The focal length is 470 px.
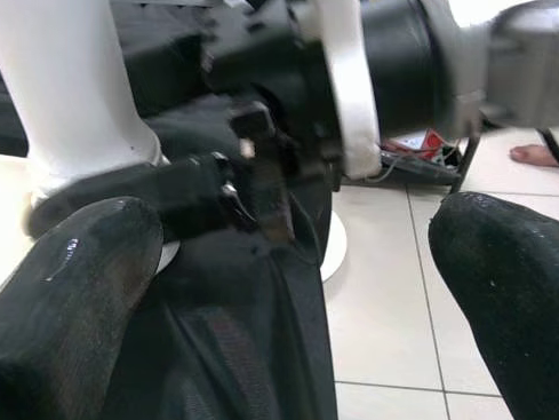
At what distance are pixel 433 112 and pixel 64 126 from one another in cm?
11.8

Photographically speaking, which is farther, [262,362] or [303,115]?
[262,362]

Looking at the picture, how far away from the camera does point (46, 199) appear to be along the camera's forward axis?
0.503 feet

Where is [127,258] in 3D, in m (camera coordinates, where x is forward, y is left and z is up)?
(0.081, 0.027, -0.009)

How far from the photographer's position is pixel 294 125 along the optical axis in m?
0.130

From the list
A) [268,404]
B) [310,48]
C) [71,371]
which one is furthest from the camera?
[268,404]

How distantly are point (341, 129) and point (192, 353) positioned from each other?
0.094 meters

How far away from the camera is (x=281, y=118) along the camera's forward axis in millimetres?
130

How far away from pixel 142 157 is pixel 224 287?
60 millimetres

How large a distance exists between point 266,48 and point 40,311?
0.294ft

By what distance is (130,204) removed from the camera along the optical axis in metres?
0.089

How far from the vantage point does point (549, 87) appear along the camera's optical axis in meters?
0.127

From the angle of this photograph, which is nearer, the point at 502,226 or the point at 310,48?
the point at 502,226

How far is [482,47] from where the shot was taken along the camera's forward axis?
0.126m

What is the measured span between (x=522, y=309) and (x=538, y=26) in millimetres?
81

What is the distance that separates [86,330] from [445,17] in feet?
0.387

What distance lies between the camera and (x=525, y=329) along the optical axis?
0.239ft

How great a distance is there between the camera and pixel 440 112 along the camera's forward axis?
0.470 ft

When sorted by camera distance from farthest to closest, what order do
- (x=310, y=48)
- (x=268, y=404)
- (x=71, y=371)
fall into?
(x=268, y=404) > (x=310, y=48) > (x=71, y=371)

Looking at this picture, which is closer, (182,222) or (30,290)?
(30,290)

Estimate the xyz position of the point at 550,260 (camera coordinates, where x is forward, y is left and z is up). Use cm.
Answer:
(6.9, -3.9, -0.7)

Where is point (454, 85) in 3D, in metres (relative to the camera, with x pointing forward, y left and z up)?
(0.132, -0.050, 0.035)

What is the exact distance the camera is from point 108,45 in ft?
0.489
